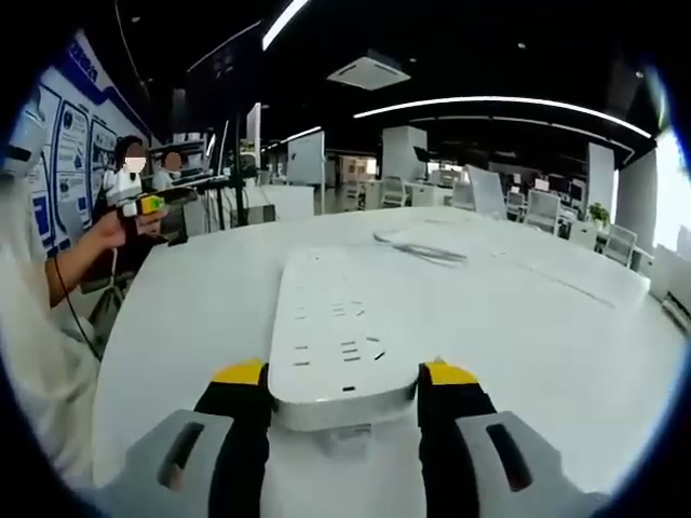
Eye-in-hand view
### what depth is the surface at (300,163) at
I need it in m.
Its depth is about 2.56 meters.

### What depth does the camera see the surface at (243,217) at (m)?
1.05 meters.

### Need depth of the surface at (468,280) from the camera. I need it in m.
0.27 meters from the camera.

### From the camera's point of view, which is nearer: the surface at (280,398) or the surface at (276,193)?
the surface at (280,398)

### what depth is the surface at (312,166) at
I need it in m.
Its depth is about 2.35 meters.

